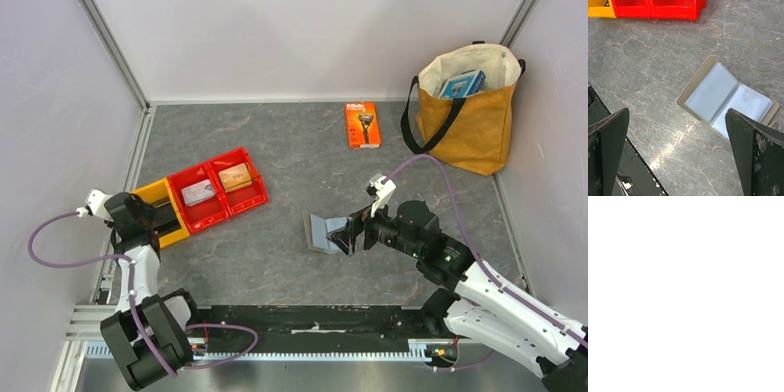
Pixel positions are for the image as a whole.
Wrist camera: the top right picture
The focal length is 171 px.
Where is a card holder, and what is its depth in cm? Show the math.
Pixel: (727, 99)
Endpoints: (712, 126), (742, 83)
Span in the image = √((742 − 712)² + (126 − 83)²) = 52 px
Physical span ≈ 9.6 cm
Depth = focal length × physical span / span in the image = 171 × 9.6 / 52 = 31.6 cm
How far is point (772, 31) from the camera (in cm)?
33.0
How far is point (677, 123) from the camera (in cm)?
34.0
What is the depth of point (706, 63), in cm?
29.4
